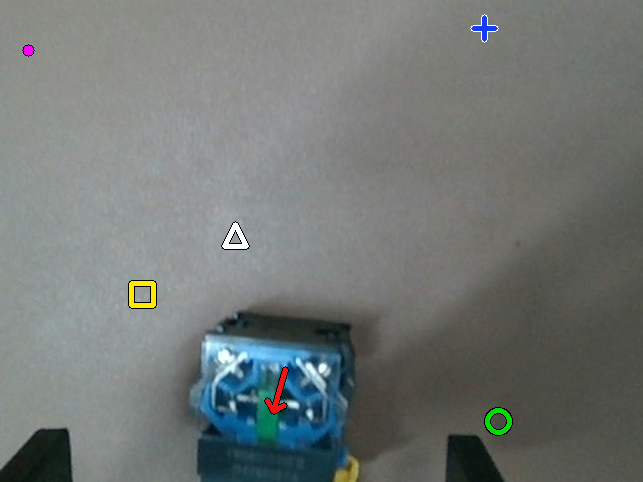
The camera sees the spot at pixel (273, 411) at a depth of fifteen centimetres.
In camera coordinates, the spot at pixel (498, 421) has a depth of seventeen centimetres.
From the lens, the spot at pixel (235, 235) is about eighteen centimetres away.
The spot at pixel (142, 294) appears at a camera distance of eighteen centimetres.
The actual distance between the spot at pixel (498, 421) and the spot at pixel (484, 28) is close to ten centimetres.
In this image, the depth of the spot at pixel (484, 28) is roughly sixteen centimetres.
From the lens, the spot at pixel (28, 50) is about eighteen centimetres away.
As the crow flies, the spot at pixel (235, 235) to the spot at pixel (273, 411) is five centimetres.
